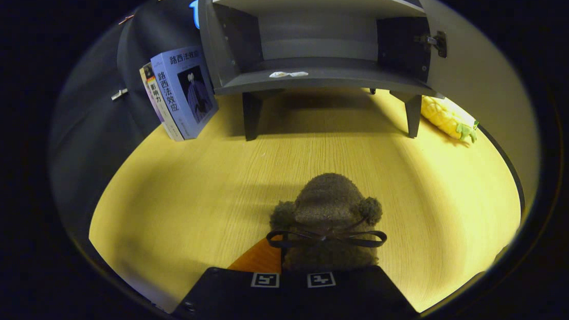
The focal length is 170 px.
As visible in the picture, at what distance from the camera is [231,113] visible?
420 mm

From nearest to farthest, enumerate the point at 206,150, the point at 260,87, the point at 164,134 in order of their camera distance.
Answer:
the point at 260,87, the point at 206,150, the point at 164,134

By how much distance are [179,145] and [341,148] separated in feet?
1.165

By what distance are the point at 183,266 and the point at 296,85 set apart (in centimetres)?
32.3

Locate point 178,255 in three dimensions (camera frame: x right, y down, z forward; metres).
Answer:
(-0.147, 0.147, 0.157)

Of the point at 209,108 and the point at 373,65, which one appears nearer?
the point at 373,65

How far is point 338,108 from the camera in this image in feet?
1.224

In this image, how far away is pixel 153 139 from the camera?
0.399 m

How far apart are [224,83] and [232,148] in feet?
0.450

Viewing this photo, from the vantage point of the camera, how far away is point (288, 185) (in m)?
0.229

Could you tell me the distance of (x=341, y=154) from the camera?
0.260 m

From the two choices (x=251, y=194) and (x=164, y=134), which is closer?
(x=251, y=194)

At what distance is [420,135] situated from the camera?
271mm

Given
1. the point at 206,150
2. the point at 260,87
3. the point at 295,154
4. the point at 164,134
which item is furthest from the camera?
the point at 164,134

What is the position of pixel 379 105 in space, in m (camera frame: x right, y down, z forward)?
(0.251, -0.169, 0.377)

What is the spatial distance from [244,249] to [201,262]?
6.4 centimetres

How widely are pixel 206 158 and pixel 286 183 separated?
16.8cm

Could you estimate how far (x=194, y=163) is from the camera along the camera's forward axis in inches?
11.46

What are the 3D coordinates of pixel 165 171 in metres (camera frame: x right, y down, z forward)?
(-0.248, 0.026, 0.286)

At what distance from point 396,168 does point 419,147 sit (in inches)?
3.76

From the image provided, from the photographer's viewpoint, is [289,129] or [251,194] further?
[289,129]

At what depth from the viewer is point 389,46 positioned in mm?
260

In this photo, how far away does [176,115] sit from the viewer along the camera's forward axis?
0.312 meters
